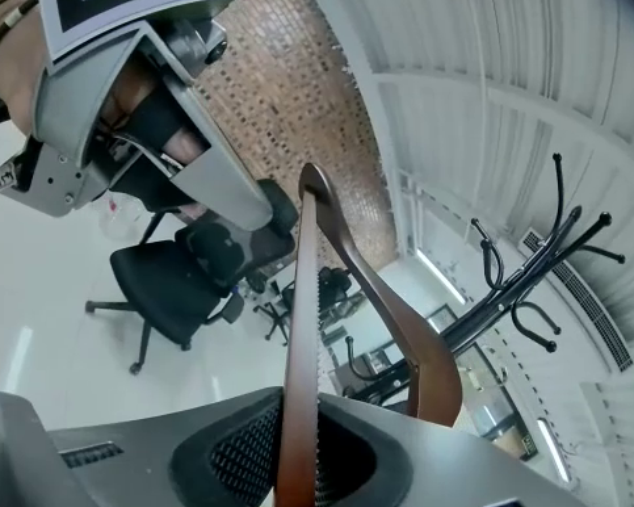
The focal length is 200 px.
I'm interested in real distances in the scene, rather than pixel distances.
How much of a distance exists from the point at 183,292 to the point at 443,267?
5.628 meters

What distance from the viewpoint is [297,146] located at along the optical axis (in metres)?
2.690

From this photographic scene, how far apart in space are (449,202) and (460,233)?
2.085 ft

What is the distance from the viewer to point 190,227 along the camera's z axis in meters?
1.256

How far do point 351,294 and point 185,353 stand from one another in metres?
2.772

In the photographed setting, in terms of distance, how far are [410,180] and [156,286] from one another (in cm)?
382.8

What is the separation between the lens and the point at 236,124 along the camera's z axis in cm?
216.3

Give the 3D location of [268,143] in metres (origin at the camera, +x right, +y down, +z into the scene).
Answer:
(-0.598, -1.448, 2.495)

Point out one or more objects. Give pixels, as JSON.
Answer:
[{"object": "wooden hanger", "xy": [298, 342]}]

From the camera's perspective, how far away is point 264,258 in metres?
1.367

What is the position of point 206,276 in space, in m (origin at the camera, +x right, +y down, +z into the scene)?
(-0.798, 0.150, 1.336)

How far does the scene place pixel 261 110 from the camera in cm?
219.4

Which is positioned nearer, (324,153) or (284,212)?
(284,212)

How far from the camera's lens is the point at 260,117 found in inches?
88.02

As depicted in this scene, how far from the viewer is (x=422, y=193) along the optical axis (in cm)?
343.8

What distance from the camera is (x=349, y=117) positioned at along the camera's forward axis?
2714 mm

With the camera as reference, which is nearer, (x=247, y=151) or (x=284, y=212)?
(x=284, y=212)

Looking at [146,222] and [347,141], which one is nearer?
[146,222]
